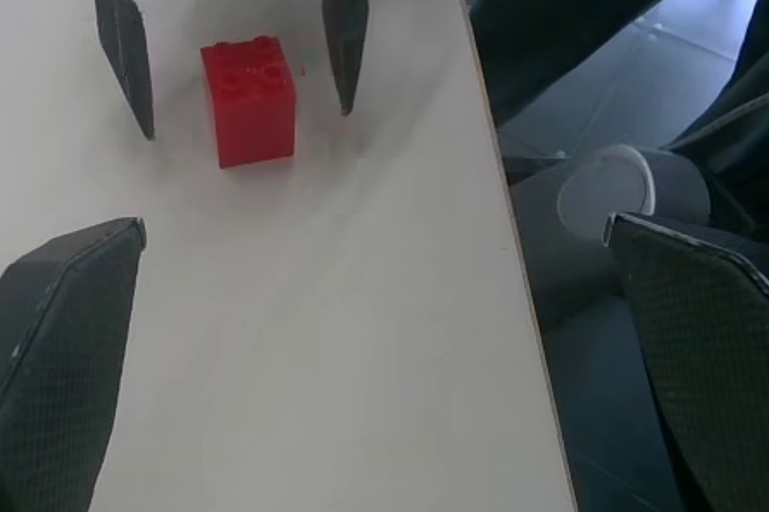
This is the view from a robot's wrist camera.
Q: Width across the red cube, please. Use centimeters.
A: 3.0cm
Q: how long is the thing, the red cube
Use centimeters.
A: 4.4cm
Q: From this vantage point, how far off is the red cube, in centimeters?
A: 24.3cm
